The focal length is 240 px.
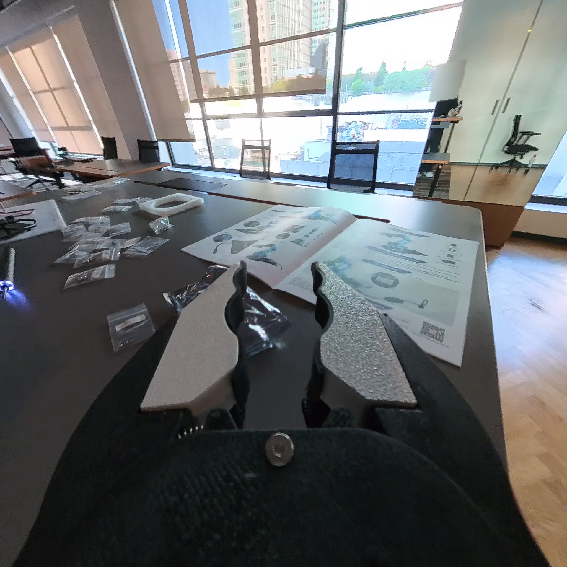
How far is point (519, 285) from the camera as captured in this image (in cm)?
195.2

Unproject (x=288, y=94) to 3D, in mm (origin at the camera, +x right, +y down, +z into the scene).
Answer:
(69, -2659, 3354)

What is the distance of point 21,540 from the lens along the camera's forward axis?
13.3cm

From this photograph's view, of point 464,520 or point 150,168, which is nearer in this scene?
point 464,520

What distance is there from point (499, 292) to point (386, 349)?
2.49m

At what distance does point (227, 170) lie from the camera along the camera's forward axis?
452.8cm

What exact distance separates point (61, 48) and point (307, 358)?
25.345 feet

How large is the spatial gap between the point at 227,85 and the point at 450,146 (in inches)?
132.79

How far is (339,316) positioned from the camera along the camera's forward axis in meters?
0.09

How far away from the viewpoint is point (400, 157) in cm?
307.1

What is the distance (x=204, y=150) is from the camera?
4.58 meters

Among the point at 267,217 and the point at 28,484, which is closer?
the point at 28,484

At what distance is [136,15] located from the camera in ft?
12.15

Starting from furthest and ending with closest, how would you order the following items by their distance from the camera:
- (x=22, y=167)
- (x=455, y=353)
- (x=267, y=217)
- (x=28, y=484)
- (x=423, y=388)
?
(x=22, y=167), (x=267, y=217), (x=455, y=353), (x=28, y=484), (x=423, y=388)

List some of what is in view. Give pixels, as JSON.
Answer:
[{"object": "single clear bag", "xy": [130, 327]}]

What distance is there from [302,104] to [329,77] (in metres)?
0.46

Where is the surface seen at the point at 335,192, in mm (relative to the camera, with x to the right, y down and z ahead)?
(149, -259, 674)

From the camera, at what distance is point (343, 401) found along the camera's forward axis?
0.07m
